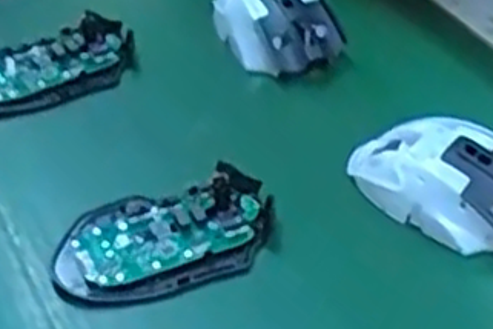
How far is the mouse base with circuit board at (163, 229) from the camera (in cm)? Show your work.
Opposite edges: (51, 281), (273, 197)
Physical size ≈ 12.3 cm
Size in the image = √((273 - 51)² + (281 - 197)²) = 237 px
Focal length ≈ 970 px
Distance = focal length · physical size / size in the image = 970 · 12.3 / 237 = 50.3 cm
